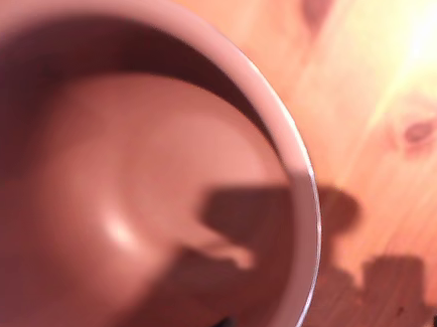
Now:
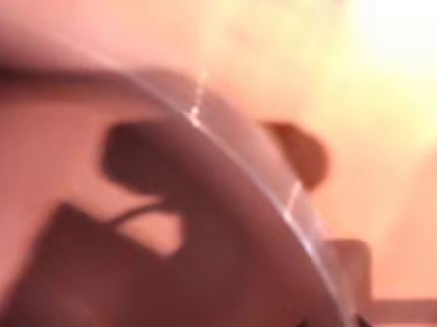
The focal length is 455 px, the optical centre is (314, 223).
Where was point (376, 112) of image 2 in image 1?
[334, 102]
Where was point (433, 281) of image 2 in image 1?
[378, 231]
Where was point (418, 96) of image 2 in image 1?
[364, 91]
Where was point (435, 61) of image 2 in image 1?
[376, 67]
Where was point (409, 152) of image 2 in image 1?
[358, 132]
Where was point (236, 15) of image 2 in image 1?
[239, 32]
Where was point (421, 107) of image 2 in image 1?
[367, 99]
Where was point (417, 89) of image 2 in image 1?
[363, 86]
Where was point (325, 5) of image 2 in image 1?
[300, 27]
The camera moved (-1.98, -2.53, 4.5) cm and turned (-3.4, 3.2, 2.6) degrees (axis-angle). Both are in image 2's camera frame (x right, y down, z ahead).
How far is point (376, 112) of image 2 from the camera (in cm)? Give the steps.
In image 1: (334, 102)
Lens distortion: small
With the camera's turn undone = (334, 102) rotated by (3.4, -3.2, -2.6) degrees = (302, 72)
Disparity in x = 302 − 376 = -74 px
Pixels from centre = 302 − 314 = -12 px
Depth = (focal length × move right − pixels from centre × move ahead) / disparity = (455 × (-1.98) − (-12) × 4.5) / (-74) = (-900.9 − (-54)) / (-74) = -846.9 / (-74) = 11.4 cm
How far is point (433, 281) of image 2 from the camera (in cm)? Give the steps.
In image 1: (378, 231)
Lens distortion: small
With the camera's turn undone = (378, 231) rotated by (3.4, -3.2, -2.6) degrees = (352, 202)
Disparity in x = 352 − 433 = -81 px
Pixels from centre = 352 − 314 = 38 px
Depth = (focal length × move right − pixels from centre × move ahead) / disparity = (455 × (-1.98) − 38 × 4.5) / (-81) = (-900.9 − 171) / (-81) = -1071.9 / (-81) = 13.2 cm
